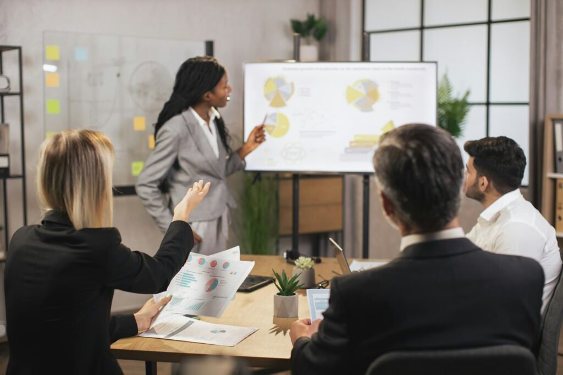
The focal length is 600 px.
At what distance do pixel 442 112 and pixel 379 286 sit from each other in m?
3.85

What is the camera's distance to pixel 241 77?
5.12 meters

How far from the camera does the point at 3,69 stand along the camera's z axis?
3.98m

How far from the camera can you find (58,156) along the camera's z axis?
1.57 metres

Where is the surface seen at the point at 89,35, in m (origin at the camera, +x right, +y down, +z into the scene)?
(-1.35, -1.07, 4.24)

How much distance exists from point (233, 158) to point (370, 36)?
2448 mm

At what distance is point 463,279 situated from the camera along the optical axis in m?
1.22

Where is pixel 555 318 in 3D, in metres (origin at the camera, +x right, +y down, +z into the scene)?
(0.88, 0.42, 1.93)

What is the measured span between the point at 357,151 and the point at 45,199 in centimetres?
267

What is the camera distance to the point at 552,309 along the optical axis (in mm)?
1941

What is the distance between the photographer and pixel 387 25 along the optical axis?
5.37m

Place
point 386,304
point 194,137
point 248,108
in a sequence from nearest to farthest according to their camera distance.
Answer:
point 386,304 < point 194,137 < point 248,108

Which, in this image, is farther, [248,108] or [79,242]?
[248,108]

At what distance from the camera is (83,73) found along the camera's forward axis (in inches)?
167

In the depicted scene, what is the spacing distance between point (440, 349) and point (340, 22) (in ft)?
15.1

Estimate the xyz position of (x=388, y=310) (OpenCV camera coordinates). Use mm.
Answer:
(213, 246, 1197)

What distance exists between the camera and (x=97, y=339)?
1607 millimetres

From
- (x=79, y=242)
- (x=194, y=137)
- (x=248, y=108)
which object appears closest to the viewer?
(x=79, y=242)

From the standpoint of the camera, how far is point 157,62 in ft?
14.8

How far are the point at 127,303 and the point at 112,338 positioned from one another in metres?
2.86

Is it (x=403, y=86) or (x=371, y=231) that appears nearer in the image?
(x=403, y=86)

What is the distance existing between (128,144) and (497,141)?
291 centimetres

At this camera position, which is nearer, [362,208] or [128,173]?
[128,173]
